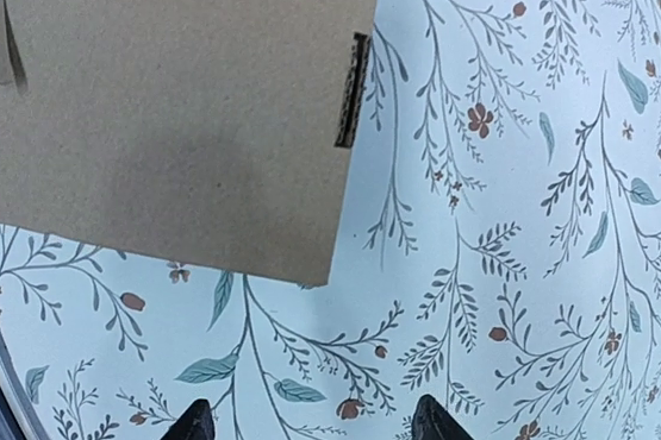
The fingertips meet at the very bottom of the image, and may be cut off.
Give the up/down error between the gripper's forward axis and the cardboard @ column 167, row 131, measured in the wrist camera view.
Up: 6 centimeters
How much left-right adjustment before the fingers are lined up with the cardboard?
Left: 4 centimeters
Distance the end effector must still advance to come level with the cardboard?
3 centimeters
